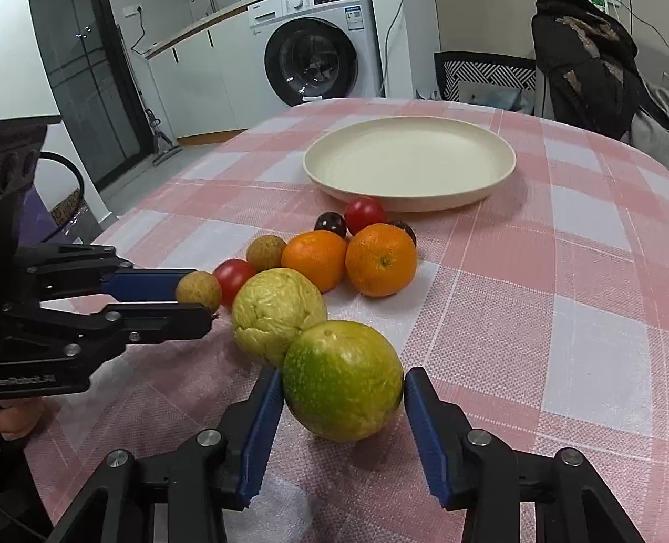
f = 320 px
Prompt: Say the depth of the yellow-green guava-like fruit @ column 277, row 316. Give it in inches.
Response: 5.3 inches

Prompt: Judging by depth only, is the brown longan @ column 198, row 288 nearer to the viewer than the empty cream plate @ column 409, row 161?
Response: yes

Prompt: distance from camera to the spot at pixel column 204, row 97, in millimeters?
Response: 1684 millimeters

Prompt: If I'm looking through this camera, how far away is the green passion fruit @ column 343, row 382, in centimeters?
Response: 9.5 centimeters

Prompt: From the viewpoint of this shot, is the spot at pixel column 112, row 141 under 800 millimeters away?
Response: no

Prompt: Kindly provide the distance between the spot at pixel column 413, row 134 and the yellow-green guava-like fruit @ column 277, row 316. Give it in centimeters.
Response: 27.2 centimeters

